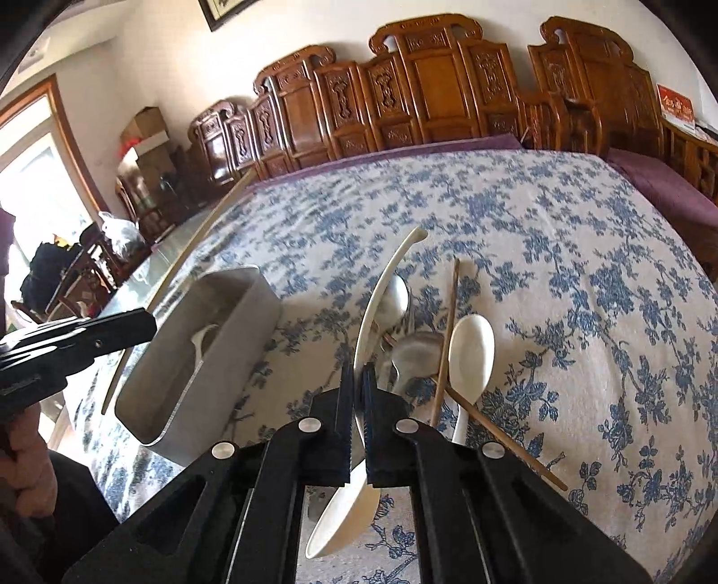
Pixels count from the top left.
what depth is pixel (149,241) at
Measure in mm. 1425
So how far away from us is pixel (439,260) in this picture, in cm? 28
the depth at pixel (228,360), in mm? 216
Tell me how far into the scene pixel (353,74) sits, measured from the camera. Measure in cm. 97
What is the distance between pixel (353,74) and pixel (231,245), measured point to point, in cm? 110
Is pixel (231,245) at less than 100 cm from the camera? yes
